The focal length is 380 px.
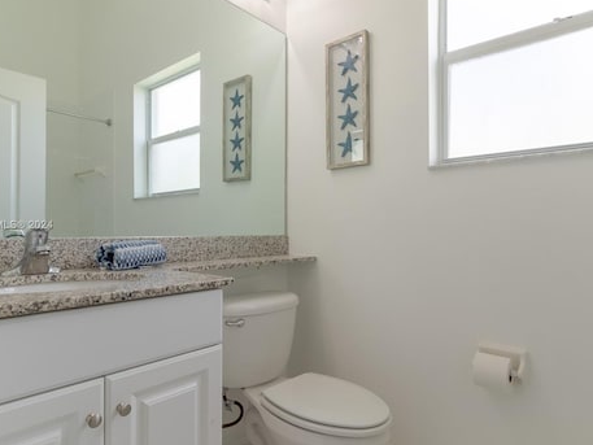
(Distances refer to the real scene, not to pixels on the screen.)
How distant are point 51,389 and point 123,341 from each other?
0.16 meters

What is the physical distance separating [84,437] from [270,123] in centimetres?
160

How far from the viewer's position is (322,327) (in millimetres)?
1859

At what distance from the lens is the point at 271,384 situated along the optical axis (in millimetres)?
1573

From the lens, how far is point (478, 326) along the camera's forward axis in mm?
1413

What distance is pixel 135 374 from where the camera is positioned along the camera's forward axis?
0.89 meters

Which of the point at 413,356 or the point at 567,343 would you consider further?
the point at 413,356

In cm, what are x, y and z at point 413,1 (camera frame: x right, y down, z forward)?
(48, -91, 158)

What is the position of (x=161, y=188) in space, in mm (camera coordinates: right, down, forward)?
(-589, -146, 1694)

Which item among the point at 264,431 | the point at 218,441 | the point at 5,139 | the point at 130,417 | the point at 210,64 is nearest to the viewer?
the point at 130,417

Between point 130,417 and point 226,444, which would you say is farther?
point 226,444

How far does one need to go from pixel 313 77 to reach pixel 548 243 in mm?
1273

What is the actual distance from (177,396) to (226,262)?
2.18ft

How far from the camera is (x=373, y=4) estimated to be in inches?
67.3

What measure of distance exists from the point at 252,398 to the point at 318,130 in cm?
124

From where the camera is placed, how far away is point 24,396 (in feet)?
2.42

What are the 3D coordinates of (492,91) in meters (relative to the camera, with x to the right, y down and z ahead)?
(0.77, -0.51, 1.50)

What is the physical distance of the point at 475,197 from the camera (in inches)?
55.8

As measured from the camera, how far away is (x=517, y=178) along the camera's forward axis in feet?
4.37

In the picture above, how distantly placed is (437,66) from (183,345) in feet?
4.67

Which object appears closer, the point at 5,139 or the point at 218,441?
the point at 218,441

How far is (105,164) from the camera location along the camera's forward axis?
4.96ft

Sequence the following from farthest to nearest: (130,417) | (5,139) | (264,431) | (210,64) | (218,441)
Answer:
1. (210,64)
2. (264,431)
3. (5,139)
4. (218,441)
5. (130,417)
